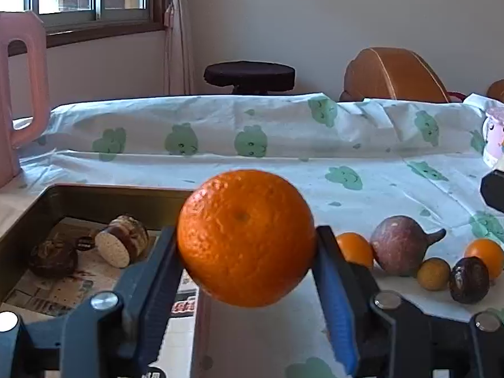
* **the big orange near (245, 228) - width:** 42 millimetres
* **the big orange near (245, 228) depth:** 99 millimetres
